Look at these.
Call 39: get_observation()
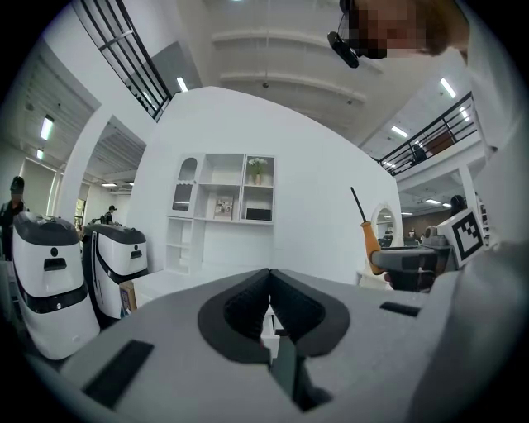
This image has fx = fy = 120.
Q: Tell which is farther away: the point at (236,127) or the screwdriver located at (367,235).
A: The farther one is the point at (236,127).
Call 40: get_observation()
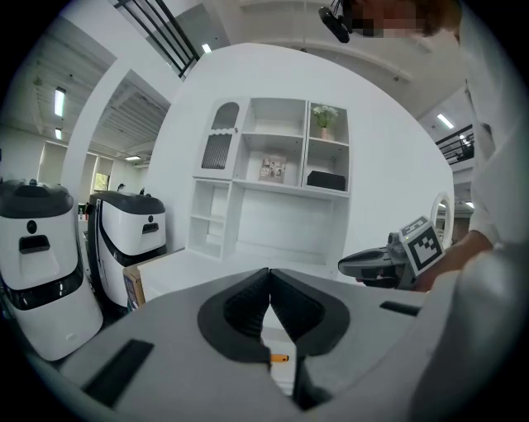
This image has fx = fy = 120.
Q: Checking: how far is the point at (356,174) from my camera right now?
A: Estimated at 0.8 meters.
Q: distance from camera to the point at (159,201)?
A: It's about 0.9 meters away.
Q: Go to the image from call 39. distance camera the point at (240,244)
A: That's 1.2 meters.
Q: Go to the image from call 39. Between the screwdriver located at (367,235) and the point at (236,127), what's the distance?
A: That's roughly 1.8 meters.
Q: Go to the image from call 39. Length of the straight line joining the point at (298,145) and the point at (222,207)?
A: I get 1.2 meters.
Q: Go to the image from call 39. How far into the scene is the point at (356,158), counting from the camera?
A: It's about 1.5 meters away.
